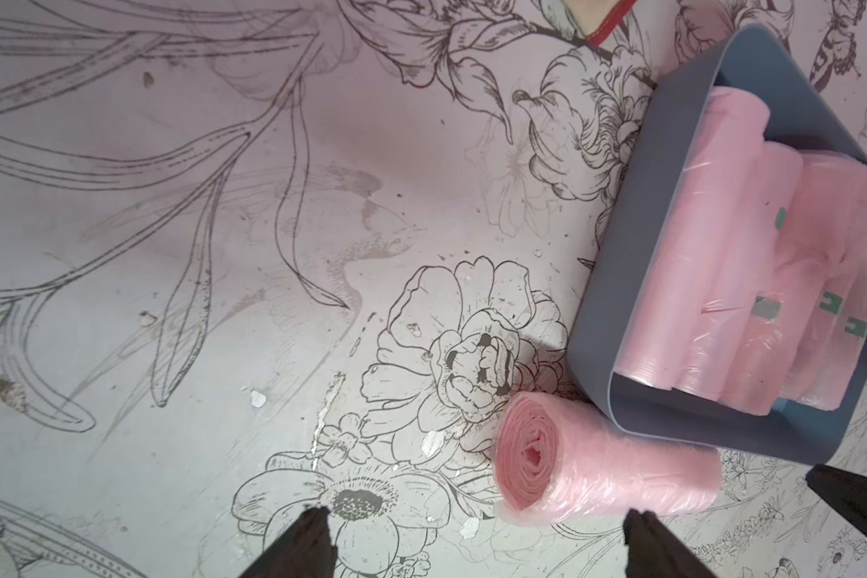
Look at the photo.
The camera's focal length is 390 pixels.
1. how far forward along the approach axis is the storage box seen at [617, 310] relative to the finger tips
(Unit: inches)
About 4.0 in
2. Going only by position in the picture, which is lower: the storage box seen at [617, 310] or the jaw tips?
The jaw tips
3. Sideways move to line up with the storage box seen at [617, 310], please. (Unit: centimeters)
6.3 cm right
